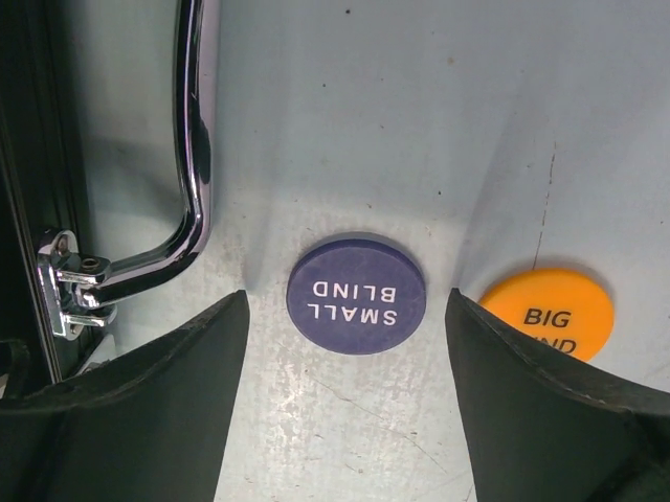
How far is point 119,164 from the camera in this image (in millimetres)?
136

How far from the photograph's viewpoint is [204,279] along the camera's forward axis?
0.157 metres

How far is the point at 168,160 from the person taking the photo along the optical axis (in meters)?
0.133

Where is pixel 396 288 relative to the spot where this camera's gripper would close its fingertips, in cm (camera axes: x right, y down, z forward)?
(1.7, -0.5, 0.0)

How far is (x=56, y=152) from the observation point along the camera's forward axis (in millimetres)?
112

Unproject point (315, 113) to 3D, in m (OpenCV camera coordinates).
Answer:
(-0.005, -0.038, 0.124)

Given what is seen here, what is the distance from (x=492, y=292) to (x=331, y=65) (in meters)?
0.088

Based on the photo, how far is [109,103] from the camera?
126mm

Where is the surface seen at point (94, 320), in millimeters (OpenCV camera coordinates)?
(-67, 19, 127)

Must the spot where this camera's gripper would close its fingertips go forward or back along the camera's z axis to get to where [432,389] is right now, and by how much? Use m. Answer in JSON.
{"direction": "forward", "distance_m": 0.029}

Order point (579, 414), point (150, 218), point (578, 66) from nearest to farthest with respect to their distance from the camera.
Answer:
point (579, 414), point (578, 66), point (150, 218)

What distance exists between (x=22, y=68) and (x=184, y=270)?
66mm

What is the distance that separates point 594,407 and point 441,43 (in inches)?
3.57

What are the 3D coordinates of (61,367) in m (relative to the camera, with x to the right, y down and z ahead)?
(-0.081, 0.034, 0.135)

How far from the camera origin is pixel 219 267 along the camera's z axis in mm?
154

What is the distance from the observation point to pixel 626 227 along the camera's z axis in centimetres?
13.5

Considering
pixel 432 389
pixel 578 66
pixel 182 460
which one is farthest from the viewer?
pixel 432 389

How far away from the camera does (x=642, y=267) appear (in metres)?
0.142

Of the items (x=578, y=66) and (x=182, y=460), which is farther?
(x=578, y=66)

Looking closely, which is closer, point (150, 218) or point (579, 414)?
point (579, 414)

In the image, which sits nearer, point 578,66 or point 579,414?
point 579,414

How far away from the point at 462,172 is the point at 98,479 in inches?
4.35

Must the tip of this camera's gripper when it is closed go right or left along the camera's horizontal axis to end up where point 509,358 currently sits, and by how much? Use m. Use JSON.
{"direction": "right", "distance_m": 0.032}

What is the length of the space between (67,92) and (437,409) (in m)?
0.167

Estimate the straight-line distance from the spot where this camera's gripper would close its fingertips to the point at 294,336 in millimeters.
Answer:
30

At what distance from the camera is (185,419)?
0.093 meters
